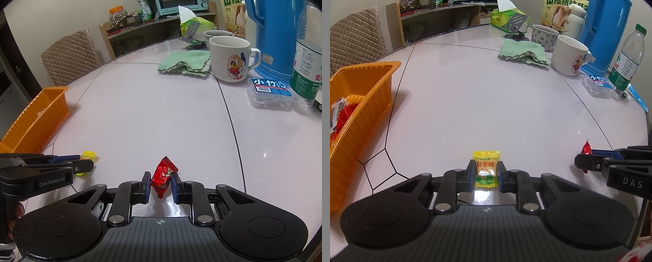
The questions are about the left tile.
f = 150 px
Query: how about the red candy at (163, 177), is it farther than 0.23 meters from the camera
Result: no
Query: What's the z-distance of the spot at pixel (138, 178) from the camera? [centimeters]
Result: about 19.2 centimeters
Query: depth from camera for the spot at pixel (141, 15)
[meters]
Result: about 0.904 meters
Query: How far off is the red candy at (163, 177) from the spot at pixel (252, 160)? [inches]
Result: about 4.8 inches
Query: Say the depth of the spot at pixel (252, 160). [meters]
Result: about 0.169 meters
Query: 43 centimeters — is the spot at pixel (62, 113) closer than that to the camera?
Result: yes
